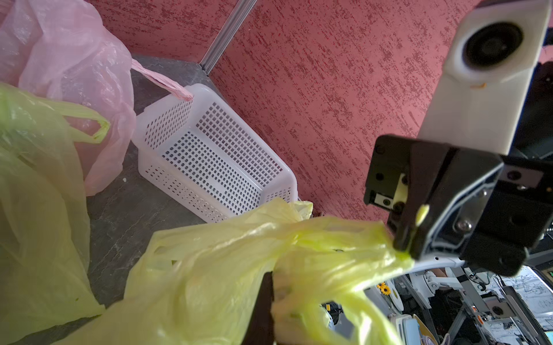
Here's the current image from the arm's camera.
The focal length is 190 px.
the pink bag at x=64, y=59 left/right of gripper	Left.
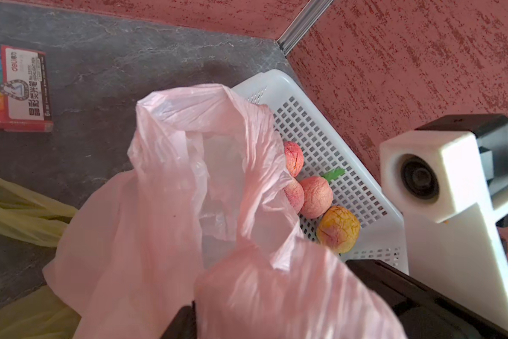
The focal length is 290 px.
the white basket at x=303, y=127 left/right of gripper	Right.
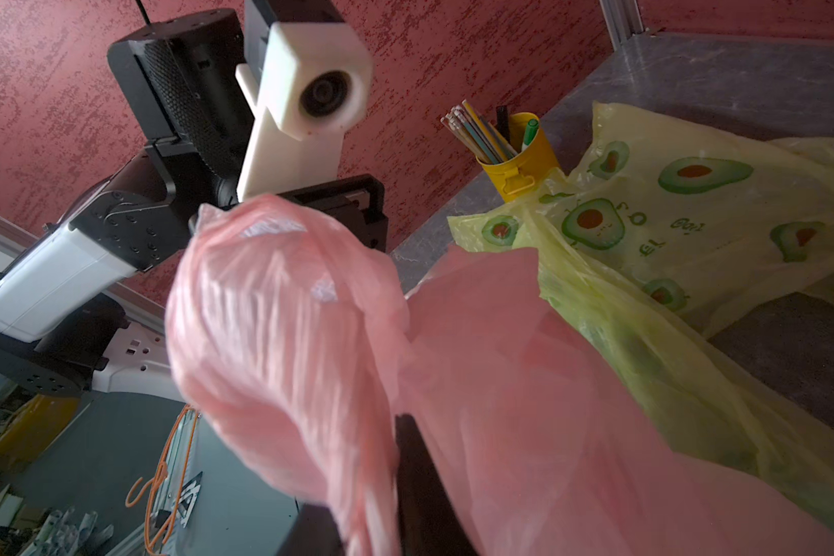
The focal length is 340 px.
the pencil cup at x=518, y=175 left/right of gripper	Right.
